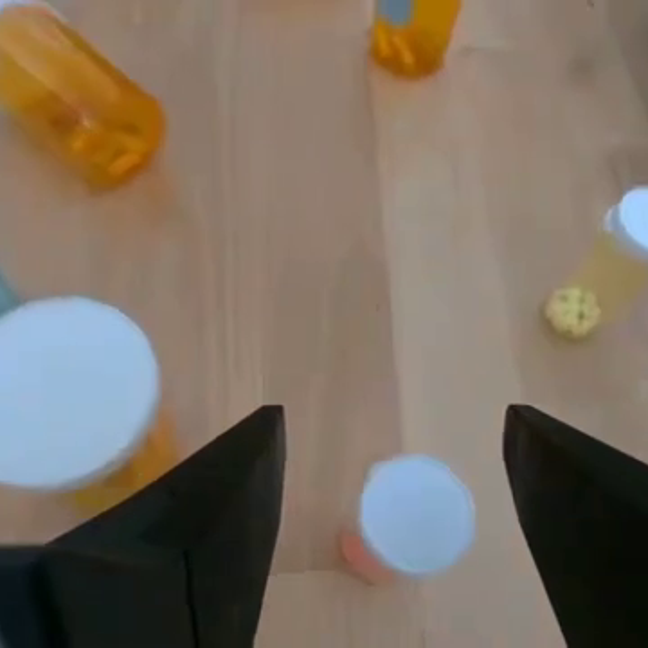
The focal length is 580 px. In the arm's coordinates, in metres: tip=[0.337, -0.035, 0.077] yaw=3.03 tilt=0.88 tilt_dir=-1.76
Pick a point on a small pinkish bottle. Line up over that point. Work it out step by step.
Small pinkish bottle: pixel (411, 515)
Going straight down, the gripper lands at: (372, 466)
Gap right in the picture ~ 0.008 m
Gap up in the picture ~ -0.011 m
Picture right, in the arm's axes = (cos(yaw), sin(yaw)) = (cos(3.03), sin(3.03)) = (-0.994, 0.111)
Picture up, in the arm's axes = (-sin(yaw), cos(yaw)) = (-0.111, -0.994)
Move = gap right * picture right + gap up * picture up = 0.008 * (-0.994, 0.111) + (-0.011) * (-0.111, -0.994) = (-0.007, 0.012) m
Target = tip + move = (0.337, -0.035) + (-0.007, 0.012) = (0.330, -0.023) m
Distance to move = sqrt((-0.007)**2 + 0.012**2) = 0.014 m
Lined up already (within 0.02 m)? 0.014 < 0.02, so yes
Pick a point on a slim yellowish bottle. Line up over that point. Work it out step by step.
Slim yellowish bottle: pixel (627, 256)
Going straight down, the gripper lands at: (372, 466)
Gap right in the picture ~ 0.083 m
Gap up in the picture ~ 0.070 m
Picture right, in the arm's axes = (cos(yaw), sin(yaw)) = (cos(3.03), sin(3.03)) = (-0.994, 0.111)
Picture up, in the arm's axes = (-sin(yaw), cos(yaw)) = (-0.111, -0.994)
Move = gap right * picture right + gap up * picture up = 0.083 * (-0.994, 0.111) + 0.070 * (-0.111, -0.994) = (-0.090, -0.060) m
Target = tip + move = (0.337, -0.035) + (-0.090, -0.060) = (0.247, -0.095) m
Distance to move = sqrt((-0.090)**2 + (-0.060)**2) = 0.108 m
Lined up already (within 0.02 m)? 0.108 >= 0.02, so no
